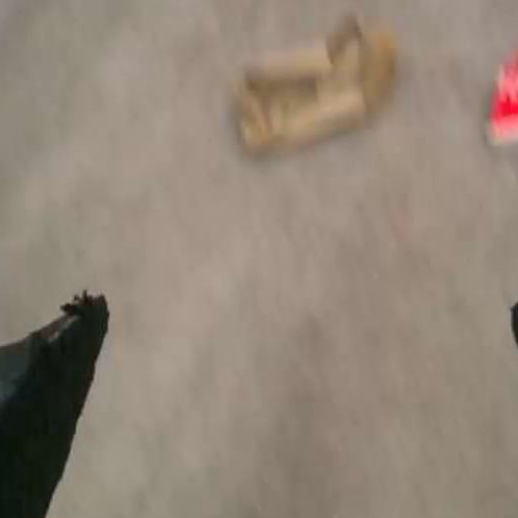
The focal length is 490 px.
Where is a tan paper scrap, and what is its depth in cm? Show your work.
Pixel: (313, 88)
Edge pixels: (237, 127), (396, 50)
Size in the image = sqrt((396 - 237)**2 + (127 - 50)**2) = 177 px
Actual size ~ 18.3 cm
Distance from the camera = focal length * actual size / size in the image = 490 * 18.3 / 177 = 50.7 cm
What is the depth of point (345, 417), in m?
0.41
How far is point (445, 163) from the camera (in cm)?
48.4
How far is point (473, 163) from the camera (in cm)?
47.8
